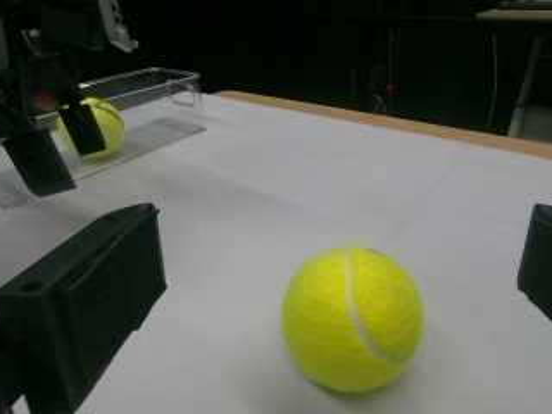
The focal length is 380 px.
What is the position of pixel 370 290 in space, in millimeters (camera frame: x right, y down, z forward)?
(39, 34, 151)

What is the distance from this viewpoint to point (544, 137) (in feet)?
4.458

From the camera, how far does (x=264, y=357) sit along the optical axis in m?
0.200

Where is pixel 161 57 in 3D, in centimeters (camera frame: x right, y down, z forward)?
(-33.5, -44.0, 113.7)

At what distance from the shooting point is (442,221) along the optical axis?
0.291 meters

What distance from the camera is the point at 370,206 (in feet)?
1.052

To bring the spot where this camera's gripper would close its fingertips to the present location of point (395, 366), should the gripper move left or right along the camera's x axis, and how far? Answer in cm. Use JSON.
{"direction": "right", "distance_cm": 3.1}

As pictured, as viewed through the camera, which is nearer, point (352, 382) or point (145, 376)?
point (352, 382)

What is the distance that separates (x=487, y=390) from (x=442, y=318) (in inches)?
1.82

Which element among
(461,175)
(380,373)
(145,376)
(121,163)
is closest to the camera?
(380,373)

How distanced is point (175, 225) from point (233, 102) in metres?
0.356

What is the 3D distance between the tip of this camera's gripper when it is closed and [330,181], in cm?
25.7

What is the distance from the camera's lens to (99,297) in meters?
0.069

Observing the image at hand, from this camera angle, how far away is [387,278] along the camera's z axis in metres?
0.156

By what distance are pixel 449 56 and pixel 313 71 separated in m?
0.587

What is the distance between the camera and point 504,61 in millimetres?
1352

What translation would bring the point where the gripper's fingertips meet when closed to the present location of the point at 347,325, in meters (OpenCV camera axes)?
(0.009, 0.040, 0.036)

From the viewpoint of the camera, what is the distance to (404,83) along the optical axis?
5.718 feet

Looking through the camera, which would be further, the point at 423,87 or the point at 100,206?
the point at 423,87

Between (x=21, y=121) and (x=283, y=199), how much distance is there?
19.6 centimetres

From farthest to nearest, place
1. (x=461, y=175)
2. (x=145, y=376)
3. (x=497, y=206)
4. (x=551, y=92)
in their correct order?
(x=551, y=92)
(x=461, y=175)
(x=497, y=206)
(x=145, y=376)

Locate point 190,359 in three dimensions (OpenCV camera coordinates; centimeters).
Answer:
(-4.5, 8.1, 20.4)

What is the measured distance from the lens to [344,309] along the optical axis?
0.149 meters

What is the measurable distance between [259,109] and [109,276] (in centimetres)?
53.9

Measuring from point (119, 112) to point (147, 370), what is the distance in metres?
0.304

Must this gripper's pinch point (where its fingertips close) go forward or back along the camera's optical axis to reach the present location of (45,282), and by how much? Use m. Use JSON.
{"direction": "back", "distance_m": 0.050}

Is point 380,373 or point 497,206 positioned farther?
point 497,206
